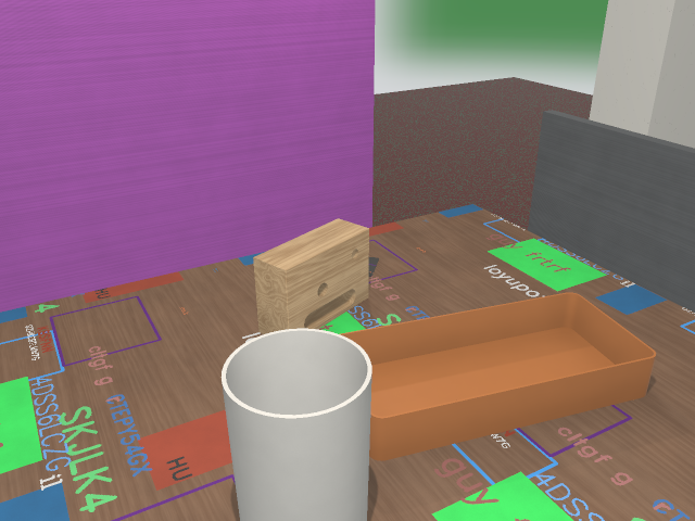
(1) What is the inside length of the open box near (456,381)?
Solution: 268 mm
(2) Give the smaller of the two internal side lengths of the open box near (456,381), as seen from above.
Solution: 121 mm
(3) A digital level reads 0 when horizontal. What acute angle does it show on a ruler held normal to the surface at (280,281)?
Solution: 0 degrees
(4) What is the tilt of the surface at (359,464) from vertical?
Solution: 1 degree
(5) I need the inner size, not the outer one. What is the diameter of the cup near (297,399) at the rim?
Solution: 87 mm
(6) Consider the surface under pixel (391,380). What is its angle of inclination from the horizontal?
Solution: 0 degrees
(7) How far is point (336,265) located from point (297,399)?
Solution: 246 mm
